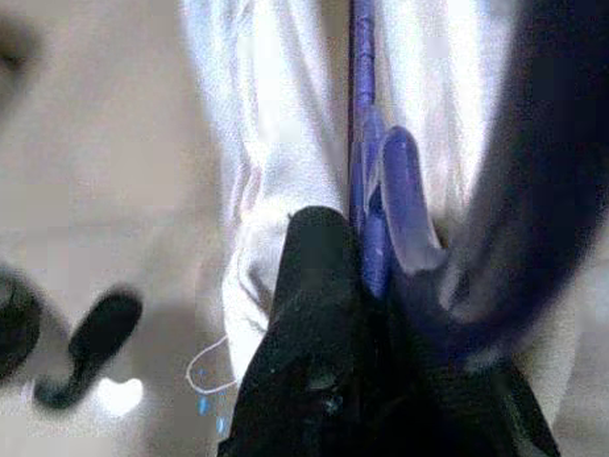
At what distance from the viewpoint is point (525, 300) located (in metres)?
0.07

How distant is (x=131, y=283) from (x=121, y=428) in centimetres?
19.3

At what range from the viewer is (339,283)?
0.08 m

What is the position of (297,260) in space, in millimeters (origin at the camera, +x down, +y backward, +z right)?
(5, -80, -1)

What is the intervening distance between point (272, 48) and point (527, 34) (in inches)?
2.45

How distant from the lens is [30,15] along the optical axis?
2.966 ft

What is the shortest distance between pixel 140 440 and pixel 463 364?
2.435 feet

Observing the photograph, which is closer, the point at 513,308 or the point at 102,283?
the point at 513,308

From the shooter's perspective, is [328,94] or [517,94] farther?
[328,94]

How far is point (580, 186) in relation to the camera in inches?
2.78

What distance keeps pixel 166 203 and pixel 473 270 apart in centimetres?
75.6

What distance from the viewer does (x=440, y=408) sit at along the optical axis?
0.06m

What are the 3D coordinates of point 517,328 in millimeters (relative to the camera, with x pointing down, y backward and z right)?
(14, -76, 31)

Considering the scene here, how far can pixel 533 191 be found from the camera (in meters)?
0.07

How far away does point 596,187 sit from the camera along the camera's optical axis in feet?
0.24

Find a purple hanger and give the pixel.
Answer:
(361, 102)

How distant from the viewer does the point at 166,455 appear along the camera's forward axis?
716mm

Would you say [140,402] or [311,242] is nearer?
[311,242]
